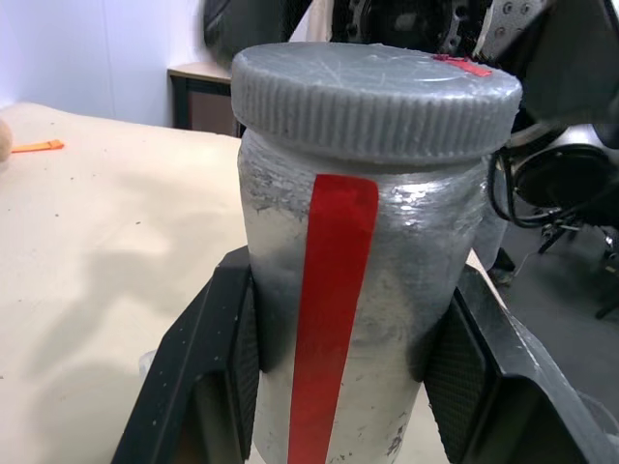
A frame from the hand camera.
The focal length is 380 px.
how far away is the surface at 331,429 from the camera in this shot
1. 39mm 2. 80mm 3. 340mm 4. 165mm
2. 80mm

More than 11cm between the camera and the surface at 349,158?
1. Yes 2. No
2. No

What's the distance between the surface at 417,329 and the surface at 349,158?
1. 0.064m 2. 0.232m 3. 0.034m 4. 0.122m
3. 0.034m

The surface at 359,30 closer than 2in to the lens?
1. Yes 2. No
2. No

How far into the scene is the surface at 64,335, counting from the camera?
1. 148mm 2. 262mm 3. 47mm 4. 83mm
2. 262mm

